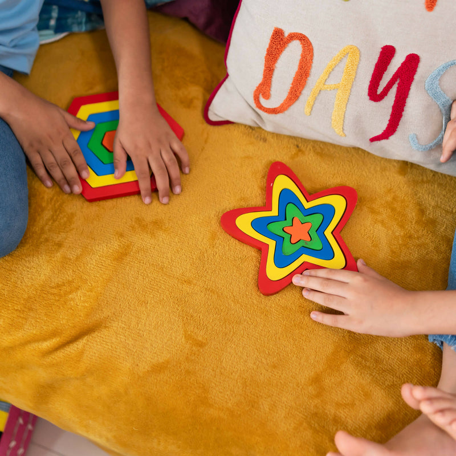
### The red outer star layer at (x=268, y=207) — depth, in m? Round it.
0.82 m.

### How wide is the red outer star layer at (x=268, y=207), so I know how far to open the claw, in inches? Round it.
6 in.

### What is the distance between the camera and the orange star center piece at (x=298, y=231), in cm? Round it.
80 cm.

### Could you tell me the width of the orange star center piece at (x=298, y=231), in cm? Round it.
3 cm.

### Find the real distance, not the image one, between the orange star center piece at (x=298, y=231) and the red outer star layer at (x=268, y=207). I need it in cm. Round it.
5 cm.

